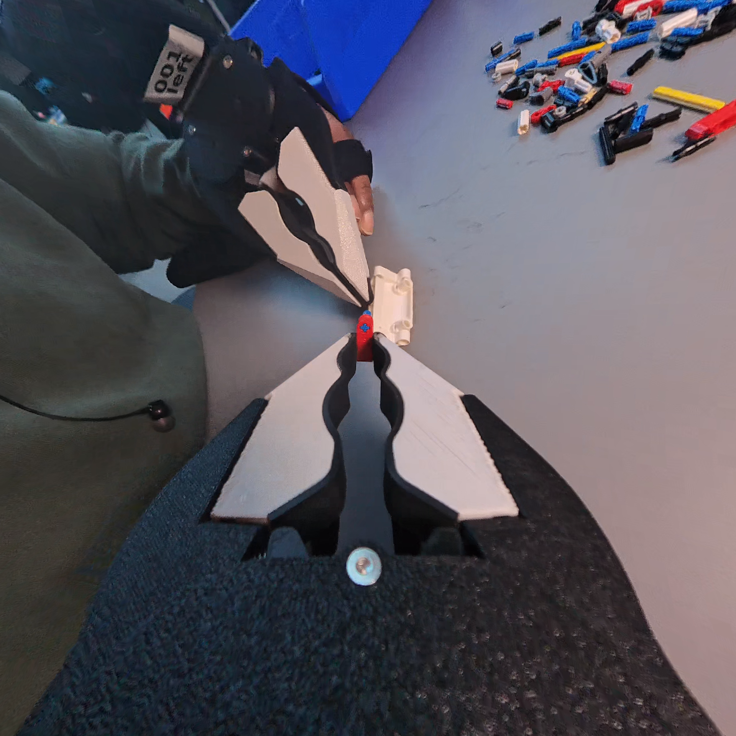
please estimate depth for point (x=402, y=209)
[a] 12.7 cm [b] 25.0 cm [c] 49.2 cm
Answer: b
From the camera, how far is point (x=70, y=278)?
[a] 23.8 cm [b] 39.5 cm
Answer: a
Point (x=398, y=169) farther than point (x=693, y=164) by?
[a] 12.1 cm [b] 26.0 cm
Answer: a
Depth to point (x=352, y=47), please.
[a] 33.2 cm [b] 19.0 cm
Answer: a
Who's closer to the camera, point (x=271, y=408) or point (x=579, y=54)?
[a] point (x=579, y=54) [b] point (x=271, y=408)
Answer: b
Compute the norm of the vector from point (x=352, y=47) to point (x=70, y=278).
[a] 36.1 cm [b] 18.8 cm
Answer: a
